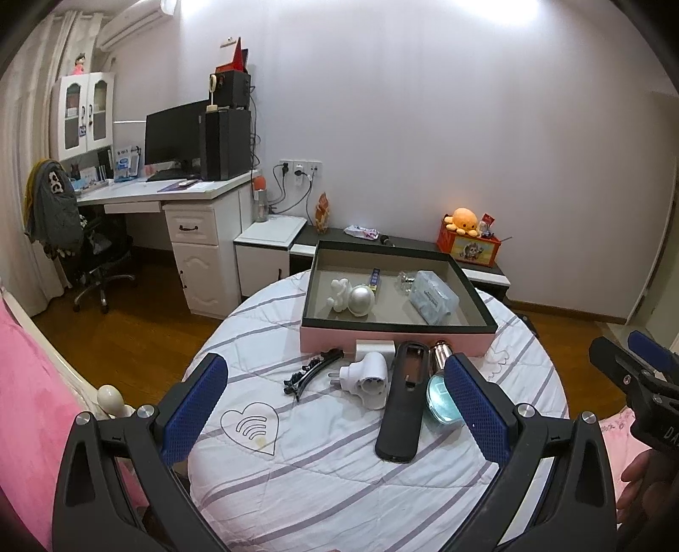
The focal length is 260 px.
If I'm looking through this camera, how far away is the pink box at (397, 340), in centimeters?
Approx. 32.5 centimeters
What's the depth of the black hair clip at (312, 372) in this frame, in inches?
Approx. 11.9 inches
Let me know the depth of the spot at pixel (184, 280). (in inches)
Approx. 49.2 inches
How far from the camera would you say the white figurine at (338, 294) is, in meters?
Approx. 0.390 meters
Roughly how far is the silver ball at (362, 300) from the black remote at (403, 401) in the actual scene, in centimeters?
Approx. 17.0 centimeters
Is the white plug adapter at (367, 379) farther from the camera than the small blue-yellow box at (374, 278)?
No
